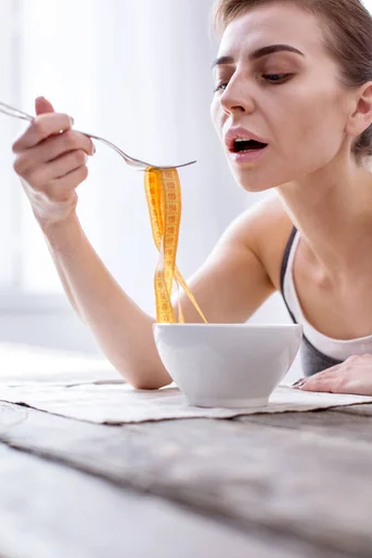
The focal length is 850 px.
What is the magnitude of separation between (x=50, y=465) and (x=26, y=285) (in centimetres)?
333

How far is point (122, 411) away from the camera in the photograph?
95cm

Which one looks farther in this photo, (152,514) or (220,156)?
(220,156)

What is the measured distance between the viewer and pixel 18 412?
0.97 m

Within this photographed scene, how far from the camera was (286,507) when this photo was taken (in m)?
0.52

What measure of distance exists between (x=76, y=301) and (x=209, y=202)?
2.10 m

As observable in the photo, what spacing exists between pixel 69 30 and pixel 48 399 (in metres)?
3.06

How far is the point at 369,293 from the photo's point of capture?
1.73m

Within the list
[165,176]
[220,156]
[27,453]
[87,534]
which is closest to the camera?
[87,534]

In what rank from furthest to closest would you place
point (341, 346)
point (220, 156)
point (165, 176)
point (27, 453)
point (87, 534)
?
point (220, 156), point (341, 346), point (165, 176), point (27, 453), point (87, 534)

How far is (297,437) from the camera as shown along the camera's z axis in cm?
78

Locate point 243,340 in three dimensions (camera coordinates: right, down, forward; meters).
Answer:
(0.07, 0.07, 1.00)

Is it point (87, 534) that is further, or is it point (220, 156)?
point (220, 156)

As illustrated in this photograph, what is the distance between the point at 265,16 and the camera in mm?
1558

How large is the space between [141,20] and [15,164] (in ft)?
8.56

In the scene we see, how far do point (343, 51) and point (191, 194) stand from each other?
2.01 metres

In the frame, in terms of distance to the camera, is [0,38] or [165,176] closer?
[165,176]

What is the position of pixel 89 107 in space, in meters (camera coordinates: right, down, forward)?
(-0.43, -0.77, 3.81)

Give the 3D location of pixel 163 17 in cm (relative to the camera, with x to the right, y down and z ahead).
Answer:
(-10, -113, 366)

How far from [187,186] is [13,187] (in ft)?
2.94

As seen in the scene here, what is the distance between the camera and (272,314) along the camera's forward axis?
3330 mm

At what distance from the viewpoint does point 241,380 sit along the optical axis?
100 cm

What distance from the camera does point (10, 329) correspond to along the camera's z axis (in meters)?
3.77
